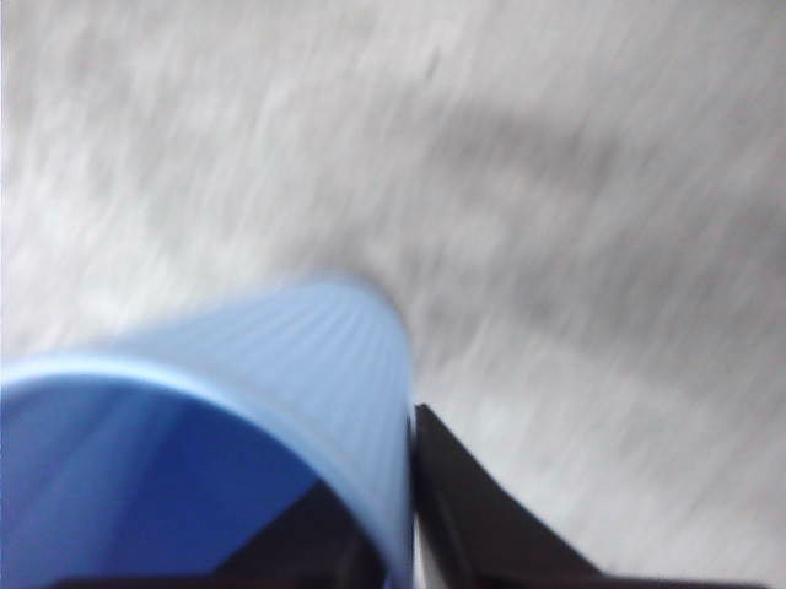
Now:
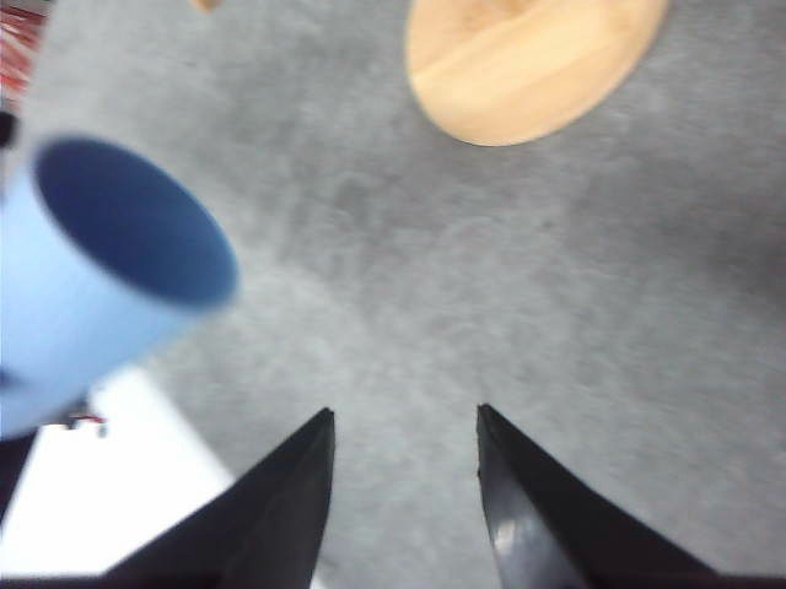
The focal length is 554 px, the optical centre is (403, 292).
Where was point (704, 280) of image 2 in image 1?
[721, 124]
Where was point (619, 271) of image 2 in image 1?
[572, 126]
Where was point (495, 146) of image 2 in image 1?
out of view
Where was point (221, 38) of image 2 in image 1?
out of view
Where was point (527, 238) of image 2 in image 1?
[408, 86]
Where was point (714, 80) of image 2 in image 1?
out of view
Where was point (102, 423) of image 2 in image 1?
out of view
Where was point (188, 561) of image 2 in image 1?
on the gripper
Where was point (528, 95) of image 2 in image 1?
out of view
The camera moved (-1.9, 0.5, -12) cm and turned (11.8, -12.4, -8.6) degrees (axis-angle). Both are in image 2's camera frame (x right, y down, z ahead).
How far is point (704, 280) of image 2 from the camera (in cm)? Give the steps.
In image 1: (721, 124)
Lens distortion: small
Without the rotation = (721, 124) rotated by (-11.8, 12.4, 8.6) degrees = (908, 290)
Shift in x = 908 - 704 = 204 px
Pixels from centre = 908 - 403 = 505 px
Depth = (focal length * move right - pixels from centre * move ahead) / shift = (554 * (-1.9) - 505 * (-12)) / 204 = (-1052.6 - (-6060)) / 204 = 5007.4 / 204 = 24.5 cm
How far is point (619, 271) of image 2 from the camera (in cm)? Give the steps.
In image 1: (572, 126)
Lens distortion: small
Without the rotation = (572, 126) rotated by (-11.8, 12.4, 8.6) degrees = (722, 272)
Shift in x = 722 - 619 = 103 px
Pixels from centre = 722 - 403 = 319 px
Depth = (focal length * move right - pixels from centre * move ahead) / shift = (554 * (-1.9) - 319 * (-12)) / 103 = (-1052.6 - (-3828)) / 103 = 2775.4 / 103 = 26.9 cm
